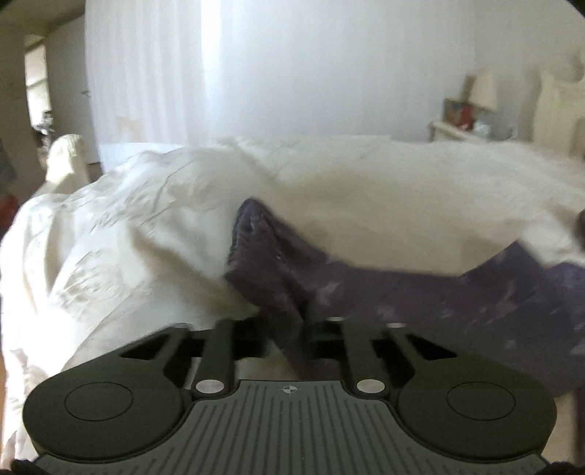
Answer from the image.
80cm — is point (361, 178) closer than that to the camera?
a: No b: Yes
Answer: b
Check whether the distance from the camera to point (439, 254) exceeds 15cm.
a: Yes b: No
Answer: a
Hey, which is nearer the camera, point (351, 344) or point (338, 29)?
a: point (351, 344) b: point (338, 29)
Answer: a
